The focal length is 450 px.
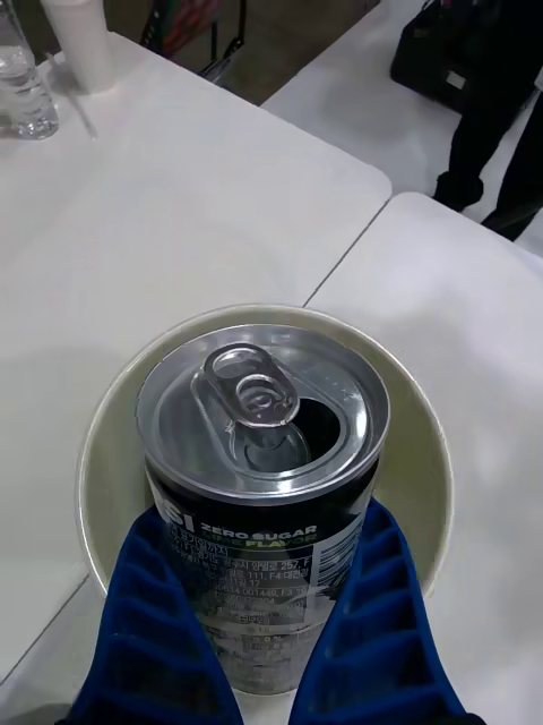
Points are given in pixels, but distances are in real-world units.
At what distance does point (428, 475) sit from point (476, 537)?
0.811ft

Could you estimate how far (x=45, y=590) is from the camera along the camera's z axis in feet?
1.344

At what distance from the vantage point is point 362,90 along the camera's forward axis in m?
2.036

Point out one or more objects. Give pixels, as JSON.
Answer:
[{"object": "can", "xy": [264, 482]}]

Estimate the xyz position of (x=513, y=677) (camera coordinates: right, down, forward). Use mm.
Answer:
(221, 285, 401)

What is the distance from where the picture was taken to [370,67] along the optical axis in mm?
2106

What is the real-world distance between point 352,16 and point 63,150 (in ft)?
7.550

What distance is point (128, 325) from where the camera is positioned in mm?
529

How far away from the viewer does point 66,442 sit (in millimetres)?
468

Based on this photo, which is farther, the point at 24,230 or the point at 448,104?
the point at 448,104

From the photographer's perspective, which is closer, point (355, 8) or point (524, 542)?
point (524, 542)

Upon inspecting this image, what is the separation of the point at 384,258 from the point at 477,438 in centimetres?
25.6

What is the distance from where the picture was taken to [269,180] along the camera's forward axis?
638 mm

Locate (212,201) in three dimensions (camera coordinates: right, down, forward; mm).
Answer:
(-81, -228, 617)

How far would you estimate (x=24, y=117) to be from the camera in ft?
2.089

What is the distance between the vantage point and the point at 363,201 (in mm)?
631

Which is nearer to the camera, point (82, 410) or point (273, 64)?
point (82, 410)

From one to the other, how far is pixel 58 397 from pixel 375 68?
7.519 ft
